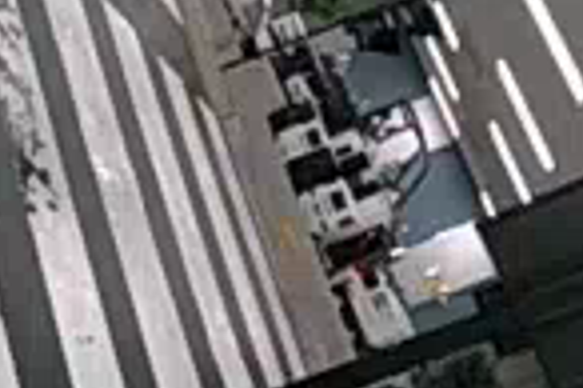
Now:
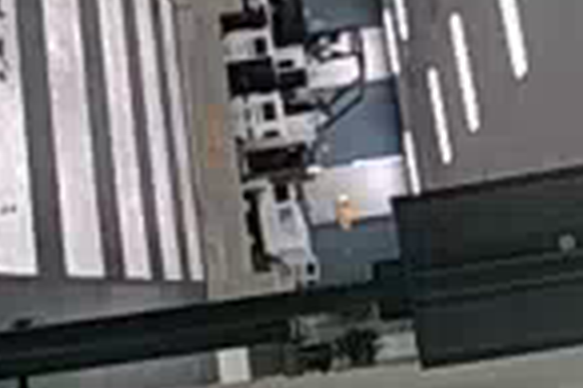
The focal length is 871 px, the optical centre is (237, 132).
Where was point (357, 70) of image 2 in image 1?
[417, 141]
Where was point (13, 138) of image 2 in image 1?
[77, 265]
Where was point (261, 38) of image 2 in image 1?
[313, 129]
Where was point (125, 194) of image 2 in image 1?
[208, 308]
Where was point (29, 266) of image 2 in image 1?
out of view
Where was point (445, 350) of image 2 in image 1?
[581, 374]
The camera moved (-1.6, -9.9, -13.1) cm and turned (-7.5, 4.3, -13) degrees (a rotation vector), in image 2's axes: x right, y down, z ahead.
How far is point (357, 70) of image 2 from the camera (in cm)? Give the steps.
In image 1: (417, 141)
Lens distortion: small
Corrected for the turn = (417, 141) rotated by (7.5, -4.3, 13) degrees = (357, 61)
Parallax in y = 61 - 70 = -9 px, too small to triangulate
Estimated depth ≈ 752.8 cm
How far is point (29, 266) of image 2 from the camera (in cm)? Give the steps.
In image 1: out of view, so can't triangulate
Estimated depth ≈ 298.5 cm
